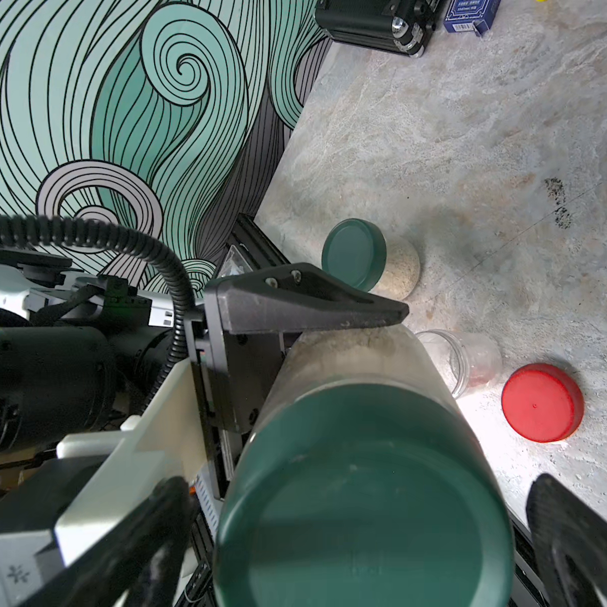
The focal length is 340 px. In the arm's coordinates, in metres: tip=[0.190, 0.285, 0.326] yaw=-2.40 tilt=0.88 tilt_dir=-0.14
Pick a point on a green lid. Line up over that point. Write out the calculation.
Green lid: pixel (361, 525)
Going straight down, the gripper lands at: (353, 494)
Offset right in the image: about 0.012 m
Offset up in the image: about 0.000 m
Image right, in the arm's axes = (cos(yaw), sin(yaw)) = (cos(-2.40), sin(-2.40)) = (-0.737, -0.675)
Image up, in the arm's axes = (-sin(yaw), cos(yaw)) = (0.675, -0.737)
Move = offset right * image right + offset up * image up = 0.012 * (-0.737, -0.675) + 0.000 * (0.675, -0.737) = (-0.009, -0.008) m
Target = tip + move = (0.190, 0.285) + (-0.009, -0.008) = (0.181, 0.277) m
Length of the move = sqrt((-0.009)^2 + (-0.008)^2) = 0.012 m
Lined up before moving (within 0.02 m)? 0.012 < 0.02, so yes
